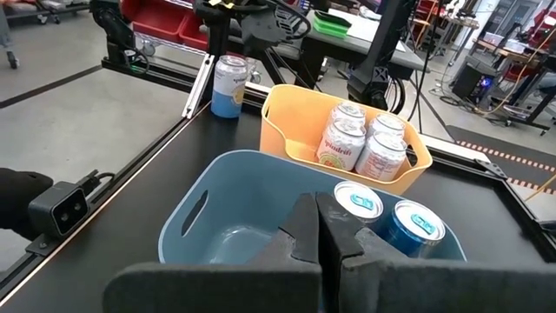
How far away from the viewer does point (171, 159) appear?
1.569ft

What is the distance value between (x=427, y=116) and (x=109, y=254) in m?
3.842

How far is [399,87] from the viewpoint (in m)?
1.308

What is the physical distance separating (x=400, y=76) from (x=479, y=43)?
15.023 ft

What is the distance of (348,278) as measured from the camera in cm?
6.1

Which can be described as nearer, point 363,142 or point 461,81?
point 363,142

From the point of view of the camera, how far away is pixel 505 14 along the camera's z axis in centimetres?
430.6

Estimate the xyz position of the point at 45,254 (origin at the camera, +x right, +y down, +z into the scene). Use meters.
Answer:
(-0.256, 0.104, 0.302)

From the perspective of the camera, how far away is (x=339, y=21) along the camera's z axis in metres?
0.937

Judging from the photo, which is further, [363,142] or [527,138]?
[527,138]

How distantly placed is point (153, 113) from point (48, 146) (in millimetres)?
734

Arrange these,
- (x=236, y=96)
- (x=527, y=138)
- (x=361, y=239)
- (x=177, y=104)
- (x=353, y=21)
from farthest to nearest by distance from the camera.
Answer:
(x=527, y=138), (x=177, y=104), (x=353, y=21), (x=236, y=96), (x=361, y=239)

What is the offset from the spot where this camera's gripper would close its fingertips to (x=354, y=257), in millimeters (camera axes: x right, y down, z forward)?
(5, 3, -48)

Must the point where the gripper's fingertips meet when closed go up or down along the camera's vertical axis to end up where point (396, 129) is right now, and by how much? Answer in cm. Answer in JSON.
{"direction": "up", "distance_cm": 6.8}

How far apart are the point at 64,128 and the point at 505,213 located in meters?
2.350

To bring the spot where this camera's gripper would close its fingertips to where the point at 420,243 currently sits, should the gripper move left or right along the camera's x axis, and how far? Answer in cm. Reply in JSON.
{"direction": "right", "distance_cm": 12.3}

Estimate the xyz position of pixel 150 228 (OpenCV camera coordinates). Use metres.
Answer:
(-0.169, 0.090, 0.363)

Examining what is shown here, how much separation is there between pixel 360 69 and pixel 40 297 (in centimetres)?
62.8

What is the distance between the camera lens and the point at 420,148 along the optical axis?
1.537 ft

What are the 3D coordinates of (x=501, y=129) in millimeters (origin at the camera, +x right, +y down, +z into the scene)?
(2945, -381, 3739)

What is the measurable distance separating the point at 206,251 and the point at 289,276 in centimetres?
32.4

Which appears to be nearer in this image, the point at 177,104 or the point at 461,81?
the point at 177,104

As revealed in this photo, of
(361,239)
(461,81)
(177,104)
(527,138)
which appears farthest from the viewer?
(461,81)

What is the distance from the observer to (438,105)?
394.8cm

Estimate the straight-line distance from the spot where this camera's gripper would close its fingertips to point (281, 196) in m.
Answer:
0.249

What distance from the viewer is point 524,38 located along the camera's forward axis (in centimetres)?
389.1

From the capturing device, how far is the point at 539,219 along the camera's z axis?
0.563 meters
